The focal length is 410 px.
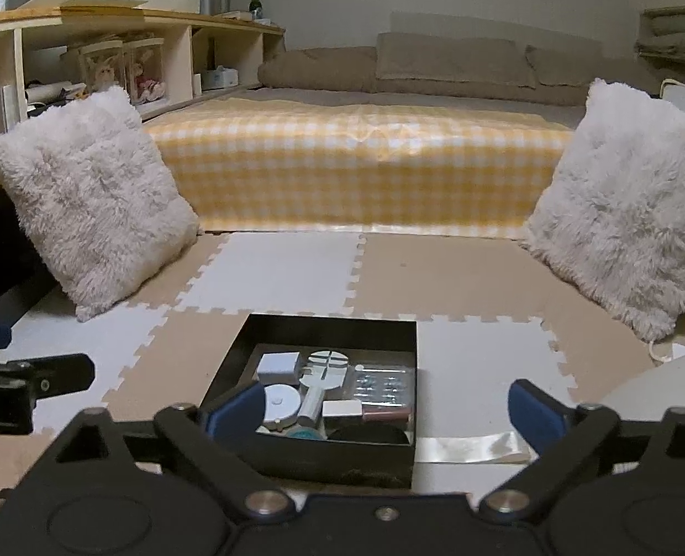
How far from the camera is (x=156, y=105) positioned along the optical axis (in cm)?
105.6

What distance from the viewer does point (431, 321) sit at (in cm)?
57.2

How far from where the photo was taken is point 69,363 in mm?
171

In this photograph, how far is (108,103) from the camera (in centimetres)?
66.6

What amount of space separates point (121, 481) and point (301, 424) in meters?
0.367

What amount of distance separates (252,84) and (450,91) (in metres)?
0.894

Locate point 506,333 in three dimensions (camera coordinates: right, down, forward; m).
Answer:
(0.226, 0.078, 0.534)

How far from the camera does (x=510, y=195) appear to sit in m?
0.753

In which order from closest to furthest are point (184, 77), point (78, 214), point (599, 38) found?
1. point (78, 214)
2. point (184, 77)
3. point (599, 38)

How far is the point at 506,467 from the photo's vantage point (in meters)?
0.348

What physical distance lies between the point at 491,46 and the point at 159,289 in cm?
192.5

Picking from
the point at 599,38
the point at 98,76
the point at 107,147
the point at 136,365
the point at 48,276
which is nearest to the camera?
the point at 136,365

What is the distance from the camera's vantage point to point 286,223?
87.3cm

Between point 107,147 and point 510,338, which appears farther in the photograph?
point 107,147

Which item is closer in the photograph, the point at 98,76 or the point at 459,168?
the point at 459,168

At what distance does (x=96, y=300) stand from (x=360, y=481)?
530 mm

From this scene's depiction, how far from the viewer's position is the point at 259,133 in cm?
75.7

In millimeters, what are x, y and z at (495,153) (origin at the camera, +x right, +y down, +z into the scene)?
(278, -234, 701)

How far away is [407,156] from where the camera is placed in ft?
2.389

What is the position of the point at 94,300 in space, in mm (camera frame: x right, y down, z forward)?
(-424, 36, 606)

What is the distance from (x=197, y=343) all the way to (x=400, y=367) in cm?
28.6

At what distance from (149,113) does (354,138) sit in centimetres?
61.9

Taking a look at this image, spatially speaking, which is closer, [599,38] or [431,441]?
[431,441]
